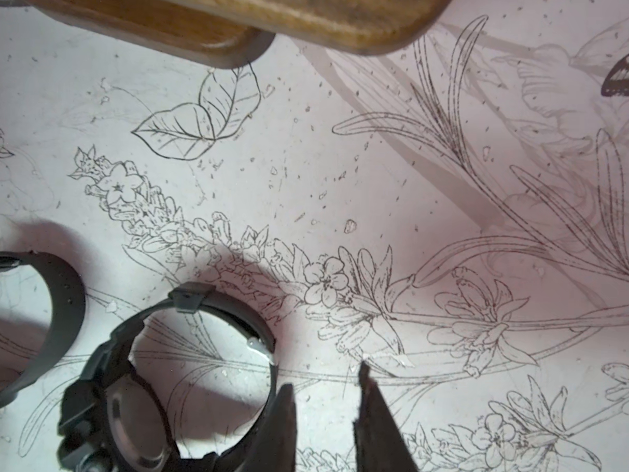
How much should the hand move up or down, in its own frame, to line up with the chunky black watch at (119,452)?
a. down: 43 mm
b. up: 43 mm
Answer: a
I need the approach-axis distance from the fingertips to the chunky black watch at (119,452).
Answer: 13 mm.
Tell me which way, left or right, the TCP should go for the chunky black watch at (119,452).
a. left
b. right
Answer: a
